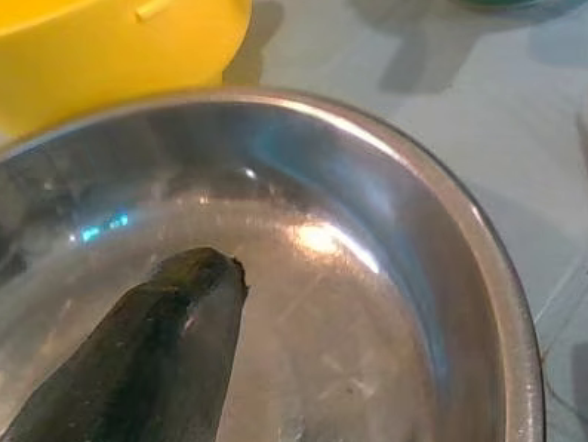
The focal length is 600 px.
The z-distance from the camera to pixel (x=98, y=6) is 15 centimetres.
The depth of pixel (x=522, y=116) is 16 centimetres.
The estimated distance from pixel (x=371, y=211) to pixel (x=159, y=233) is 7 centimetres.
